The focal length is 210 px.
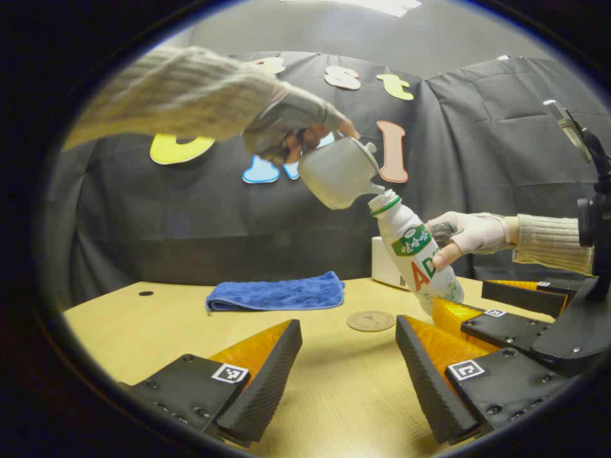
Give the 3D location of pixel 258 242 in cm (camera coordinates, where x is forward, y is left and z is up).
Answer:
(59.3, 14.0, -4.4)

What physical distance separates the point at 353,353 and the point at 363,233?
411 millimetres

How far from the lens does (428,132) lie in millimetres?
521

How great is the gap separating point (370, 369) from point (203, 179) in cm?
64.6

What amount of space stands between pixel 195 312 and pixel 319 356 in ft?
0.824

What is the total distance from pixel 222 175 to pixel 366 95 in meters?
0.540

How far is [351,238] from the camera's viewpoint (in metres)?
0.566

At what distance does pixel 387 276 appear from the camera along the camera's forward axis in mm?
458

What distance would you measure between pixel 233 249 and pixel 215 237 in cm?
7.2

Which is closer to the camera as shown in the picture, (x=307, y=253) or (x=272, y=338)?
(x=272, y=338)

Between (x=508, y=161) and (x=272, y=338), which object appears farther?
(x=508, y=161)

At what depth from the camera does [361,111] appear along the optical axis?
0.533 meters

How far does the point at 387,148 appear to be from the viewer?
53.7cm

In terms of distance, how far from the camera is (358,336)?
0.236 metres

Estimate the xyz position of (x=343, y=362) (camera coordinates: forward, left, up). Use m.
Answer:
(0.180, -0.033, -0.168)

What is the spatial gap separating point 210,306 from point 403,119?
2.540 feet

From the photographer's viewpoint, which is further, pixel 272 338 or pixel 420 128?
pixel 420 128

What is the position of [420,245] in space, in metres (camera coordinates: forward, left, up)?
(0.173, -0.108, -0.018)

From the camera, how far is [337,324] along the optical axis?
27.0 centimetres

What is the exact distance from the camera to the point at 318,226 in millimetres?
570

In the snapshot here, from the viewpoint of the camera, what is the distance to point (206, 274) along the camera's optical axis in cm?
60.4
